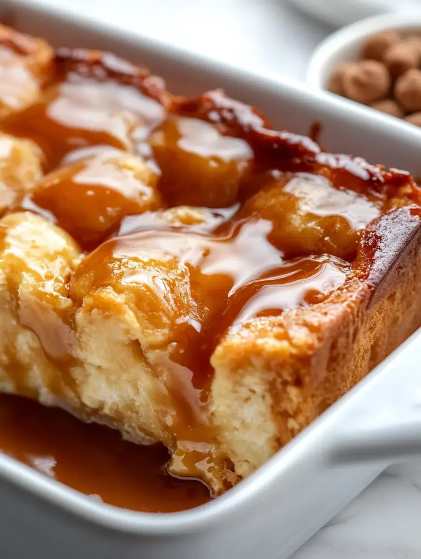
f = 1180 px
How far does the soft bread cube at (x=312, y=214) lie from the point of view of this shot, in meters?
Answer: It's 0.303 m away.
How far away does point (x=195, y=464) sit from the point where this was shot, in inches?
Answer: 11.4 in.
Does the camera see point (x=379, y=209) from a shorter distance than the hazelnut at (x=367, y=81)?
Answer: Yes.
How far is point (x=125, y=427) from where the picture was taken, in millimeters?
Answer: It's roughly 303 mm from the lens.
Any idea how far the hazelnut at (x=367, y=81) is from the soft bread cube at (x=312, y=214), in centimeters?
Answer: It's about 13.6 cm.
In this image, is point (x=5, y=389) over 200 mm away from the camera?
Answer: Yes.
